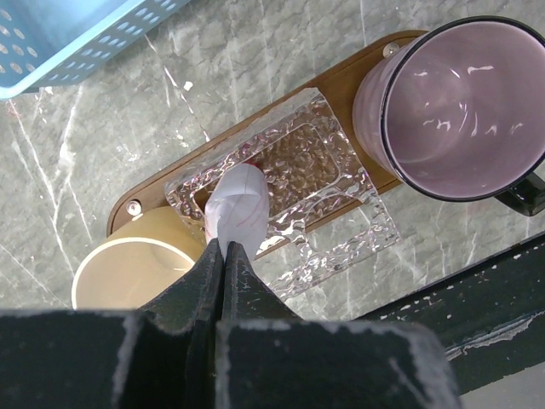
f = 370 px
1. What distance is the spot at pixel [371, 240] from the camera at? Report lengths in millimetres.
216 millimeters
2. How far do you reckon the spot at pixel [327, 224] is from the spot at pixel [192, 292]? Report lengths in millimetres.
132 millimeters
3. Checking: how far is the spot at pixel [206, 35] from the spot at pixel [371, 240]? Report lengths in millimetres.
195 millimeters
